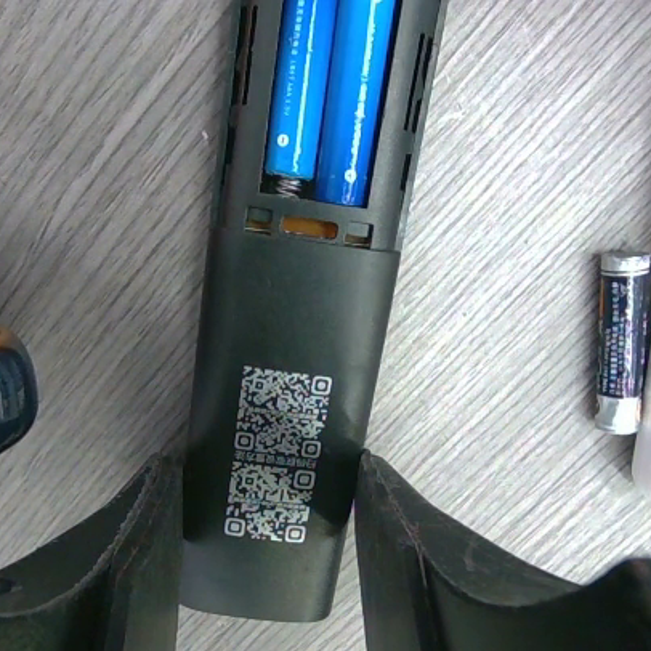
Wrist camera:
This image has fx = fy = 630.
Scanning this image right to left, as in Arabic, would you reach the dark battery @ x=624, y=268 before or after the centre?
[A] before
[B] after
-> [A] before
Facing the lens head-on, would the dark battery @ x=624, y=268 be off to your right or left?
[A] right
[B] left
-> [B] left
